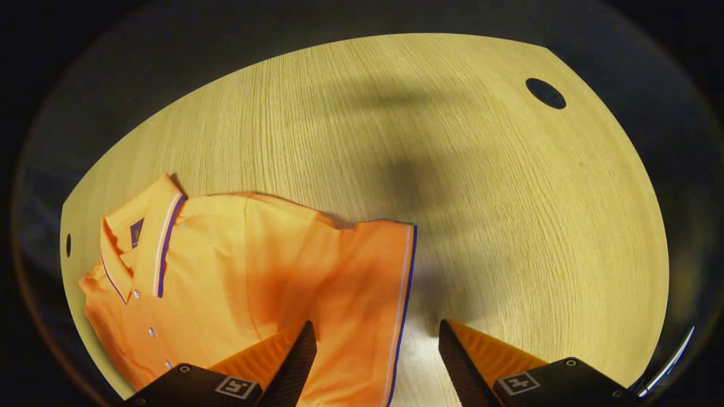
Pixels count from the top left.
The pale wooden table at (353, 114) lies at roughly 19 centimeters from the camera.
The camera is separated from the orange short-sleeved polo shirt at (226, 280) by 15 centimeters.
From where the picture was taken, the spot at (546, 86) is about 19 centimeters away.
